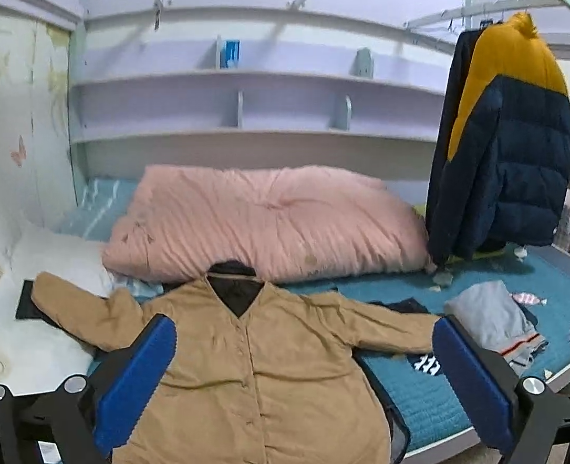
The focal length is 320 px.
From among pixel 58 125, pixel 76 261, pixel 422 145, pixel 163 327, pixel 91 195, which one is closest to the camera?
pixel 163 327

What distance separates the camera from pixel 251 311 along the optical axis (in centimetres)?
77.6

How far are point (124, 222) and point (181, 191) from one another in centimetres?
20.4

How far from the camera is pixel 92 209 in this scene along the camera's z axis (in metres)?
1.11

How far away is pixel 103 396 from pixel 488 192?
3.085ft

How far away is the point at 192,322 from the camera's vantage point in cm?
71.5

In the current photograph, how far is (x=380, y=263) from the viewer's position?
924 millimetres

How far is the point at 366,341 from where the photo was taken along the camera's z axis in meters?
0.65

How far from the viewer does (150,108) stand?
118.8cm

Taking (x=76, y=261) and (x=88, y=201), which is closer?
(x=76, y=261)

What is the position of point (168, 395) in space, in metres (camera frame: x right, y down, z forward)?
(-0.214, 0.293, 0.503)

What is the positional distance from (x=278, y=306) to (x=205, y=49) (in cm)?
105.5

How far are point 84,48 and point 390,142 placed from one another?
1.48 meters

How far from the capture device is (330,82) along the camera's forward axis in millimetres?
1284

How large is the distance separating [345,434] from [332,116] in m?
1.23

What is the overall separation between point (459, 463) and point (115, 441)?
1.15m

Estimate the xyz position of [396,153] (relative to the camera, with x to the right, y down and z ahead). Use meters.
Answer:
(0.538, -0.380, 1.466)

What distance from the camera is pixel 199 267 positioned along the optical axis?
825 mm

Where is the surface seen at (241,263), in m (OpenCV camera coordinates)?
(-0.114, 0.081, 0.838)

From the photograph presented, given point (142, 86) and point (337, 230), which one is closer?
point (337, 230)

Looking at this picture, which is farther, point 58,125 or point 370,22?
point 370,22

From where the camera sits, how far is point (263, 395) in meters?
0.54

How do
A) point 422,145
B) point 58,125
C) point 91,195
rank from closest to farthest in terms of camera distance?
1. point 58,125
2. point 91,195
3. point 422,145
